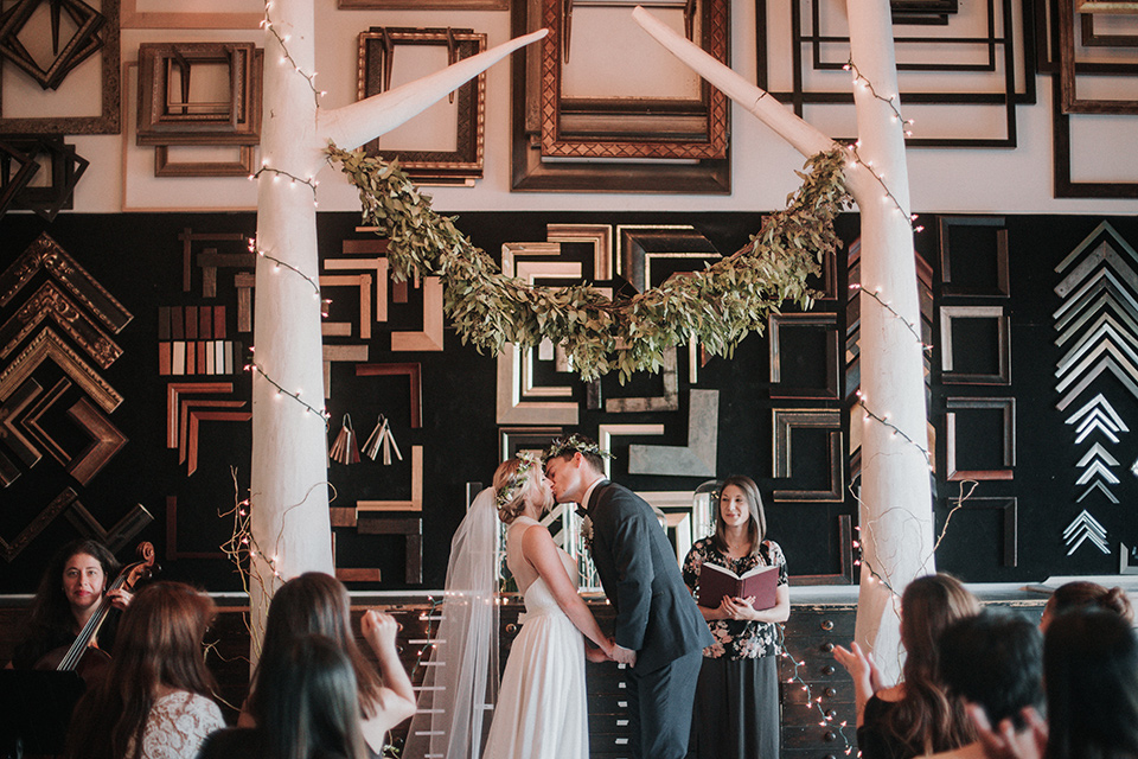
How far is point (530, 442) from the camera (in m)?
4.47
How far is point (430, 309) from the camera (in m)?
4.52
